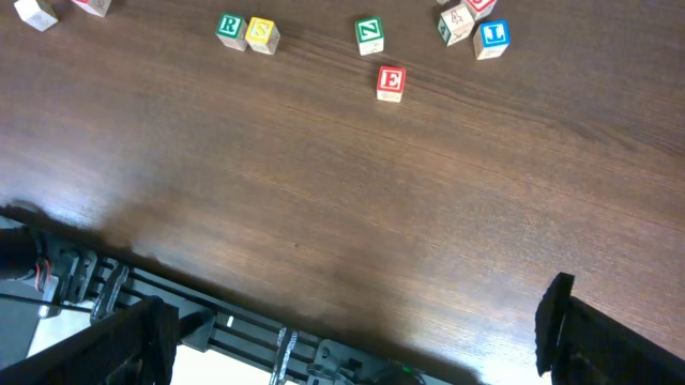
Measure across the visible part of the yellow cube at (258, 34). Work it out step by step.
True size ≈ 4.1 cm
Edges: (246, 31), (278, 40)
Size in the image = √((278 - 246)² + (40 - 31)²) = 33 px
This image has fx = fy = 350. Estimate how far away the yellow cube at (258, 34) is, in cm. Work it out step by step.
Depth = focal length · true size / size in the image = 350 · 4.1 / 33 = 43.5 cm
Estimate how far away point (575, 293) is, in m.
0.393
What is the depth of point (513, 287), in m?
0.402
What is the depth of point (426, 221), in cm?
42.0
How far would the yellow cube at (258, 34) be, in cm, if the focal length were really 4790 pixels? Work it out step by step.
Depth = focal length · true size / size in the image = 4790 · 4.1 / 33 = 595.1 cm
